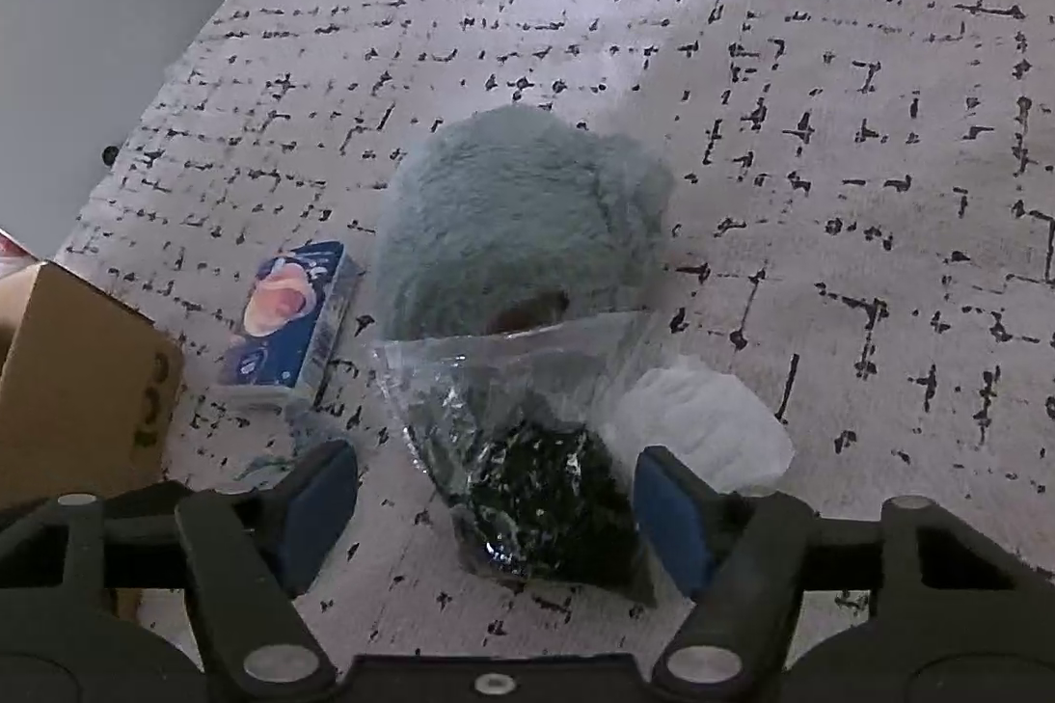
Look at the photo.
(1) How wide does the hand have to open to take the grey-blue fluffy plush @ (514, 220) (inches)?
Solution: 3.4 inches.
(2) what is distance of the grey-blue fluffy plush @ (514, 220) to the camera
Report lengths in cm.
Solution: 19.6 centimetres.
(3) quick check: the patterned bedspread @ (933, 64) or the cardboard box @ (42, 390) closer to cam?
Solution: The patterned bedspread.
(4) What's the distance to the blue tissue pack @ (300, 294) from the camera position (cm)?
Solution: 29.4 centimetres.
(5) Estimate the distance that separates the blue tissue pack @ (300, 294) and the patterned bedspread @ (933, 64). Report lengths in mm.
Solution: 268 millimetres.
